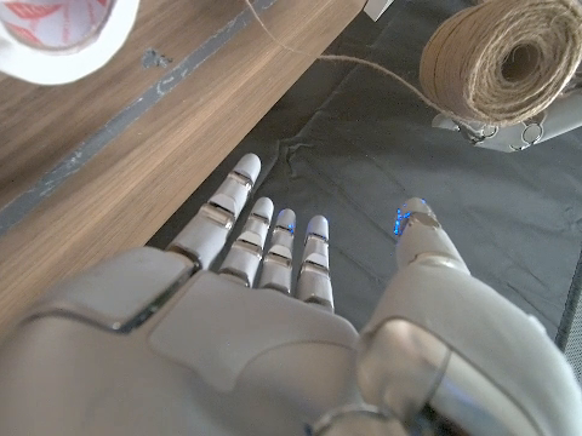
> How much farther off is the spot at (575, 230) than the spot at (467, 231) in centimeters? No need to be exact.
around 11 cm
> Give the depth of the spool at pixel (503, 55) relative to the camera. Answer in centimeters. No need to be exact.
around 17 cm
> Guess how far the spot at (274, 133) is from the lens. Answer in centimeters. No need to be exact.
around 55 cm
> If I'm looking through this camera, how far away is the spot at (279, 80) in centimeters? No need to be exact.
around 49 cm
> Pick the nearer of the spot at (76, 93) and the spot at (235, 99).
the spot at (76, 93)
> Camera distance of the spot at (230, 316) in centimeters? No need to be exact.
around 7 cm
